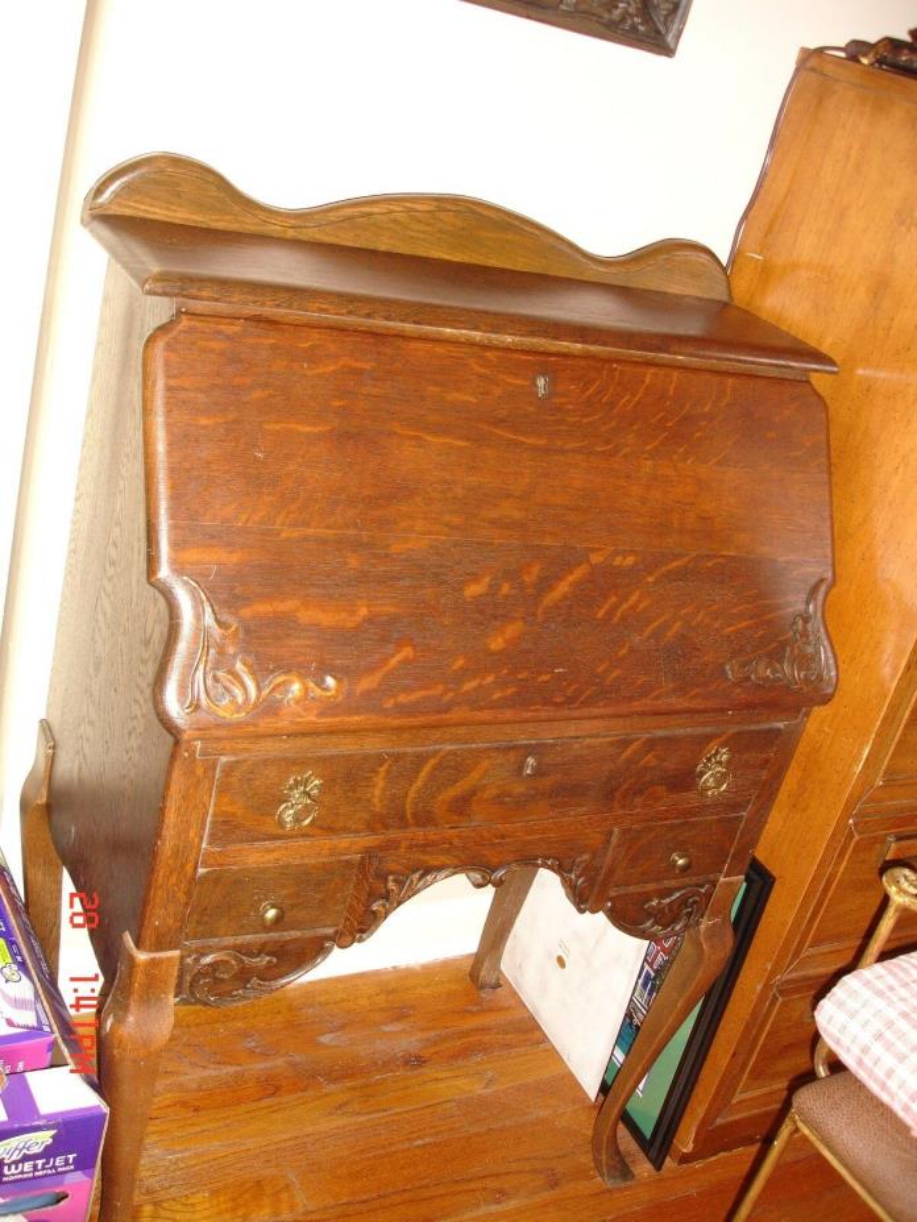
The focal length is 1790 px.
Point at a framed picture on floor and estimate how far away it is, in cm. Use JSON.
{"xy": [692, 1033], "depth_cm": 242.4}
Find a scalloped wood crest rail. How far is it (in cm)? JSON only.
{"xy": [394, 227], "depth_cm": 213.1}
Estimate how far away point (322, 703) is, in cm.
177.2
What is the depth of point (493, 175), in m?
2.231
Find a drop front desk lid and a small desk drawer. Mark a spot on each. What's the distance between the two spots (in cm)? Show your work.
Drop front desk lid: at (464, 466), depth ≈ 185.6 cm
Small desk drawer: at (484, 782), depth ≈ 193.9 cm
Difference in the image plane ≈ 33.7 cm
Depth difference = 193.9 - 185.6 = 8.3 cm
Straight-line distance = √(difference in the image plane² + depth difference²) = √(33.7² + 8.3²) = 34.7 cm
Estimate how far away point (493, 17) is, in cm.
214.3
